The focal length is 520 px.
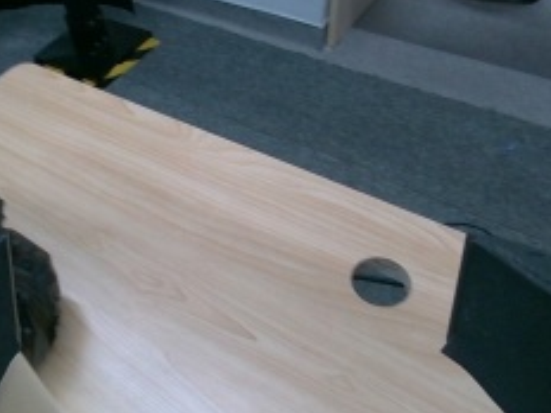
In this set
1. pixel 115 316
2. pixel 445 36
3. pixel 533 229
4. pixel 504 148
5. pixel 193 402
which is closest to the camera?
pixel 193 402

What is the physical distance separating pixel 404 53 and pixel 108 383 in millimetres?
1527

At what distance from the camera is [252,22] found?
1771 millimetres

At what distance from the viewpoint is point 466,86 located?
1.587 m

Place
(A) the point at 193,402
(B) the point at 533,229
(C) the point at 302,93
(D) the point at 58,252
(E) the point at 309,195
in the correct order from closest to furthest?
(A) the point at 193,402 < (D) the point at 58,252 < (E) the point at 309,195 < (B) the point at 533,229 < (C) the point at 302,93

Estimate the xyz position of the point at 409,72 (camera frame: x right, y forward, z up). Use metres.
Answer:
(0.389, 1.630, 0.397)

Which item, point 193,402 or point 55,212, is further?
point 55,212

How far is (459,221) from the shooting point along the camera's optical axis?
4.200ft

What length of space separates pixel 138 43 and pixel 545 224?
1.315 metres

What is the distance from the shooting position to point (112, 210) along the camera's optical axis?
1.664 feet

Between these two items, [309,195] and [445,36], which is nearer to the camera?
[309,195]

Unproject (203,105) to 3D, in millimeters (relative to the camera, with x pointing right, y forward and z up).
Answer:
(-218, 1538, 301)

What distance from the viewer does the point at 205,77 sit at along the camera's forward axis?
5.328 ft

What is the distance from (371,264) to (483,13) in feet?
5.313

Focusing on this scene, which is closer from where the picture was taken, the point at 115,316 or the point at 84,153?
the point at 115,316

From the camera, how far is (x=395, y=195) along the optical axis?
132.6cm

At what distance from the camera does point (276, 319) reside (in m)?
0.436

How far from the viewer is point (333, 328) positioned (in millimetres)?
433

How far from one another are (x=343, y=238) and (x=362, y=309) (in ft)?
0.243

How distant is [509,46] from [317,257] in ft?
4.898

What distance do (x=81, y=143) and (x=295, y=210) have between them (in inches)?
10.15

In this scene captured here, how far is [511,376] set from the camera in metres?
0.088

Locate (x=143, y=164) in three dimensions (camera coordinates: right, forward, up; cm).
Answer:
(-14.3, 54.7, 4.5)
